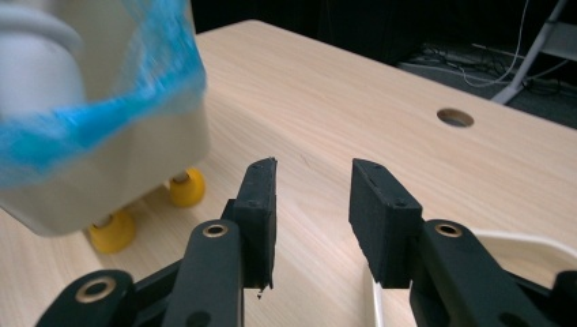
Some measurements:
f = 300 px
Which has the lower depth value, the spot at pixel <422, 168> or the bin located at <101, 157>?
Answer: bin located at <101, 157>
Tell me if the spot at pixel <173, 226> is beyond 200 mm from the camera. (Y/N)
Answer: Y
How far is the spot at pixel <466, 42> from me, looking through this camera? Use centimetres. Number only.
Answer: 200.1
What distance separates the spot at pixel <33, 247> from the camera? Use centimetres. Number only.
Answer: 26.3
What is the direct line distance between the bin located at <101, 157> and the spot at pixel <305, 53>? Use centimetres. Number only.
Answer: 47.8
